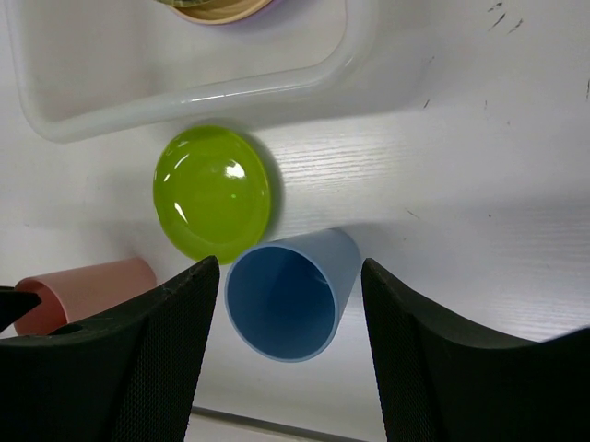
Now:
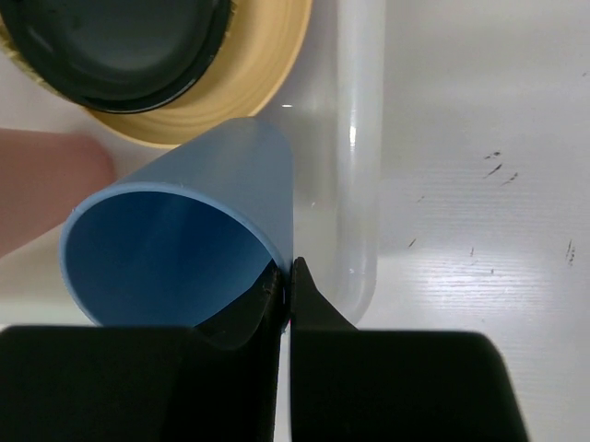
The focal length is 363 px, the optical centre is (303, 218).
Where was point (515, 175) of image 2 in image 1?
[520, 22]
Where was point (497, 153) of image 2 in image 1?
[499, 3]
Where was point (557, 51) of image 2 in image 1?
out of view
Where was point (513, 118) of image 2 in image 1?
out of view
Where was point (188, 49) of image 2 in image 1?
out of view
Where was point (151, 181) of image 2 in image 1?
moved
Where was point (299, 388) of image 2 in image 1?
on the gripper
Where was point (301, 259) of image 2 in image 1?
on the gripper
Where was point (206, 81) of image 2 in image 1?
out of view
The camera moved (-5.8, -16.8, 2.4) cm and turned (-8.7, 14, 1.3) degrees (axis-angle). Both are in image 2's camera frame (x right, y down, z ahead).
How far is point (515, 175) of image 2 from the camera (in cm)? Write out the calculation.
Same point in image 1: (520, 22)
Lens distortion: small
Without the rotation = (520, 22) rotated by (8.7, -14, -1.3) degrees = (422, -33)
Parallax in y = -33 - 175 = -208 px
Pixels from centre = -33 - 218 = -251 px
Depth = (focal length * move down - pixels from centre * move ahead) / parallax = (363 * (-16.8) - (-251) * 2.4) / (-208) = (-6098.4 - (-602.4)) / (-208) = -5496 / (-208) = 26.4 cm
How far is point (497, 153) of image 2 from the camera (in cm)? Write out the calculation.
Same point in image 1: (499, 3)
Lens distortion: small
Without the rotation = (499, 3) rotated by (8.7, -14, -1.3) degrees = (404, -56)
Parallax in y = -56 - 153 = -209 px
Pixels from centre = -56 - 218 = -274 px
Depth = (focal length * move down - pixels from centre * move ahead) / parallax = (363 * (-16.8) - (-274) * 2.4) / (-209) = (-6098.4 - (-657.6)) / (-209) = -5440.8 / (-209) = 26.0 cm
